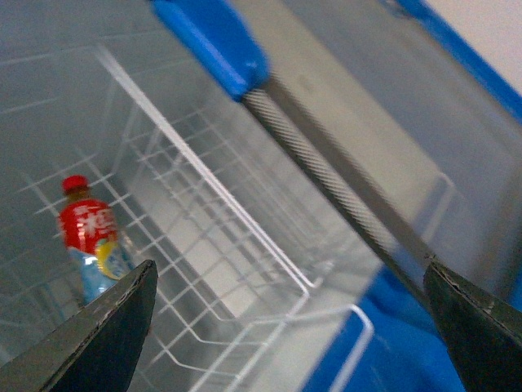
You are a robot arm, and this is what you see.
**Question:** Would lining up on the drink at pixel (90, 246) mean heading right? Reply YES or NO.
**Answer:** NO

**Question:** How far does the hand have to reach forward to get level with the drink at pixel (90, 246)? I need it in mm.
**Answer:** The drink at pixel (90, 246) is 213 millimeters ahead.

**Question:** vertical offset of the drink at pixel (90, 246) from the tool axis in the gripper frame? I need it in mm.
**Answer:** You'd move 159 millimeters down.

